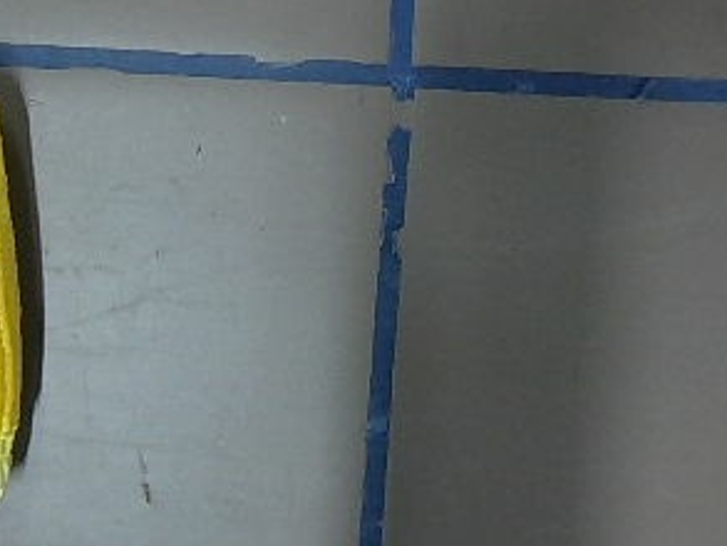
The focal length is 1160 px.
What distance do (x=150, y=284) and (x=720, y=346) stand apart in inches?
9.76

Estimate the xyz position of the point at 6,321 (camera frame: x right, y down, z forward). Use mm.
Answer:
(-147, 20, 472)

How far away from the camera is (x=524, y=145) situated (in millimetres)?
494

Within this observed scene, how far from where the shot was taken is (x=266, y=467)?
0.521 metres

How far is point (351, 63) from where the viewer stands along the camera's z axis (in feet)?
1.581

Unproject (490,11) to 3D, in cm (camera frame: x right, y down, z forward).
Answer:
(5.2, -10.8, 48.0)

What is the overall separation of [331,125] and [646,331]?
0.534 ft

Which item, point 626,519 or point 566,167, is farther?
point 626,519

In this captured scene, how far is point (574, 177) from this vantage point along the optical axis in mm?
498

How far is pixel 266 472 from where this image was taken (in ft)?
1.711

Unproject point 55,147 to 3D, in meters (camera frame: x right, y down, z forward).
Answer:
(-0.131, -0.053, 0.485)

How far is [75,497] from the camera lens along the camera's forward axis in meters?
0.520

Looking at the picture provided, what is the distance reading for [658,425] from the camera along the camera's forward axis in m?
0.526

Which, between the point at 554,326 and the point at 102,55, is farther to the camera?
the point at 554,326

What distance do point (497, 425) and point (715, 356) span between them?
98 mm

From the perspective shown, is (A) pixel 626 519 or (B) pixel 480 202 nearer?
(B) pixel 480 202

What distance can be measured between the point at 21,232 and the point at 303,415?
147 millimetres

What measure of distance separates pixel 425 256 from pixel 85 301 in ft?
0.488

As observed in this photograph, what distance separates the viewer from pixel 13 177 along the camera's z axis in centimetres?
48.6

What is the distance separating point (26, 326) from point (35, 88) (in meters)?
0.104

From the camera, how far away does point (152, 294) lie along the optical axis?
501 millimetres
